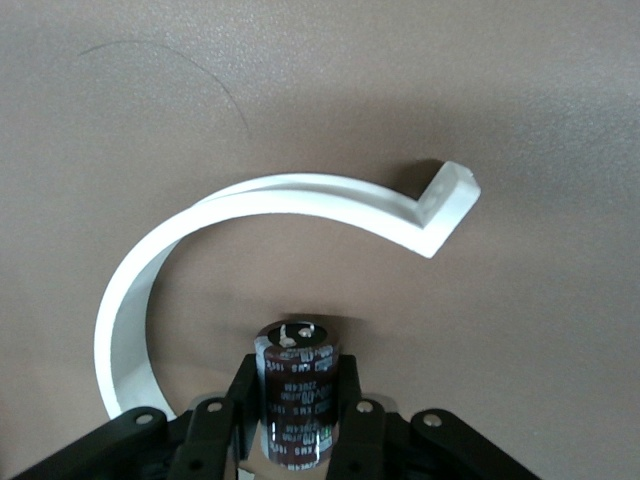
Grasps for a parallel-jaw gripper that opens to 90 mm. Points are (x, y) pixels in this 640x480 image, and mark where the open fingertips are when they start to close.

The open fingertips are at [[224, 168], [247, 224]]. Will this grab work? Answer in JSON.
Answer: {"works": true}

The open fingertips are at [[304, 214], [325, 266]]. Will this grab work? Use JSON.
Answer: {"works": false, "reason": "finger_hits_object"}

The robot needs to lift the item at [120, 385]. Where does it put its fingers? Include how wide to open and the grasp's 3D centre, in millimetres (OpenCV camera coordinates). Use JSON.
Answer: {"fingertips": [[170, 177], [230, 247]], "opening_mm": 33, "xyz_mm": [-44, -11, 141]}

